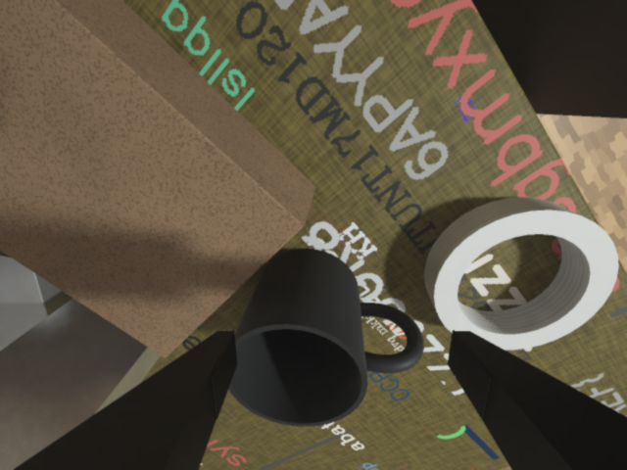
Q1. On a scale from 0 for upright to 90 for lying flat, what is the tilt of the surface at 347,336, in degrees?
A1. About 0°

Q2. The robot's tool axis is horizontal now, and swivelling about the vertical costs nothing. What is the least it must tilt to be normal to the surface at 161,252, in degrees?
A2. About 90°

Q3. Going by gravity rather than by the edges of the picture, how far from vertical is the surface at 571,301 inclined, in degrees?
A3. About 1°

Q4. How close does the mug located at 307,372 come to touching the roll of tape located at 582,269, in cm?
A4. About 1.8 cm

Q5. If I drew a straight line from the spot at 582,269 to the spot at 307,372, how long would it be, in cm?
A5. About 18.9 cm

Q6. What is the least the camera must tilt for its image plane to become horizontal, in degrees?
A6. About 25°

